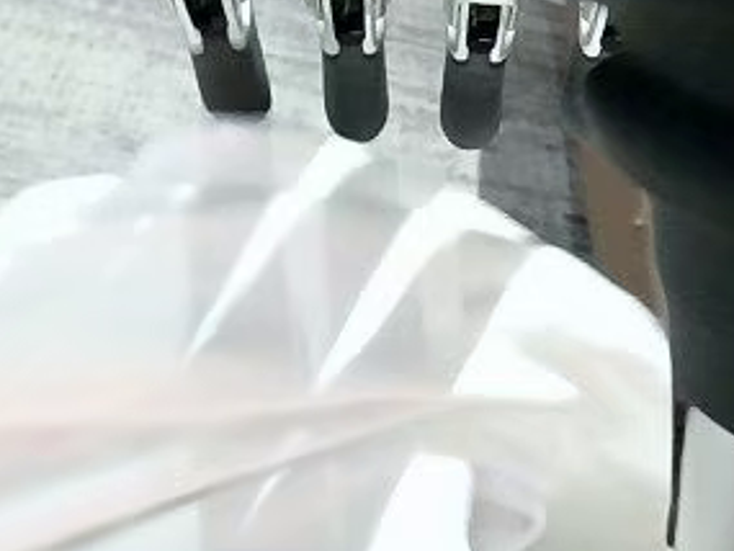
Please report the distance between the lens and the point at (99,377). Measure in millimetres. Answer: 142
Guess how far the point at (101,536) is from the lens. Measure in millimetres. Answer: 137
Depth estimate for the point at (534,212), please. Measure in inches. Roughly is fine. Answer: 28
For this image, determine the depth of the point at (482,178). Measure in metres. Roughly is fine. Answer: 0.73
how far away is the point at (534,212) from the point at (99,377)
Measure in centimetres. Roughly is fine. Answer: 60
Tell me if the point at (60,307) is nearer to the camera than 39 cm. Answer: Yes.
